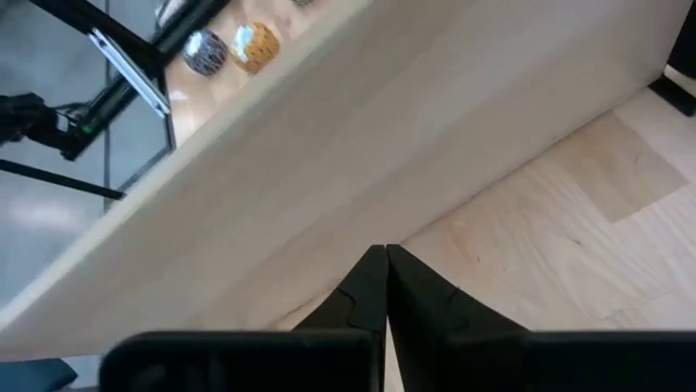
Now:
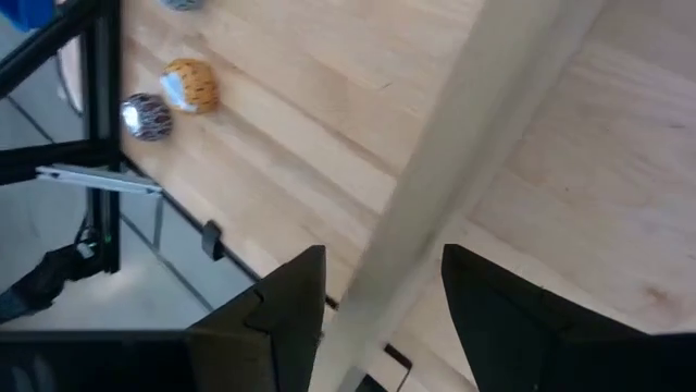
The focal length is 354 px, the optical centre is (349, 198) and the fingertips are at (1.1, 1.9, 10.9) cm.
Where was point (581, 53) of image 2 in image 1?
[537, 159]
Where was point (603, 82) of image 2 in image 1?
[544, 186]
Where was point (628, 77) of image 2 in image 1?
[561, 191]
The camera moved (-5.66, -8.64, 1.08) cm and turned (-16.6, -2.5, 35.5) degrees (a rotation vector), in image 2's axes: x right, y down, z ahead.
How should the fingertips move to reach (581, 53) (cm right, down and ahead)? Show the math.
Same point in image 1: (537, 159)
Lens distortion: small
With the camera's turn undone = (537, 159) rotated by (16.6, 2.5, -35.5) degrees = (481, -75)
Disparity in y = -75 - 53 = -128 px
Pixels from centre = -75 - 198 = -273 px
Depth = (focal length * move down - pixels from centre * move ahead) / disparity = (354 * (-8.64) - (-273) * 1.08) / (-128) = (-3058.56 - (-294.84)) / (-128) = -2763.72 / (-128) = 21.6 cm
Right of the camera ~ 14.4 cm
Down from the camera ~ -8.9 cm
From the fingertips = (right, down, depth) - fingertips = (14.4, -8.9, 21.6) - (1.1, 1.9, 10.9) = (13.3, -10.8, 10.7) cm
Between the fingers? no
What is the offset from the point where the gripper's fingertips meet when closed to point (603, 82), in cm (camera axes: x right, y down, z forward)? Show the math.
Same point in image 1: (544, 186)
Lens distortion: small
With the camera's turn undone = (544, 186) rotated by (16.6, 2.5, -35.5) degrees = (503, -51)
Disparity in y = -51 - 82 = -133 px
Pixels from centre = -51 - 198 = -249 px
Depth = (focal length * move down - pixels from centre * move ahead) / disparity = (354 * (-8.64) - (-249) * 1.08) / (-133) = (-3058.56 - (-268.92)) / (-133) = -2789.64 / (-133) = 21.0 cm
Right of the camera ~ 15.3 cm
Down from the camera ~ -7.0 cm
From the fingertips = (right, down, depth) - fingertips = (15.3, -7.0, 21.0) - (1.1, 1.9, 10.9) = (14.2, -8.9, 10.1) cm
Between the fingers? no
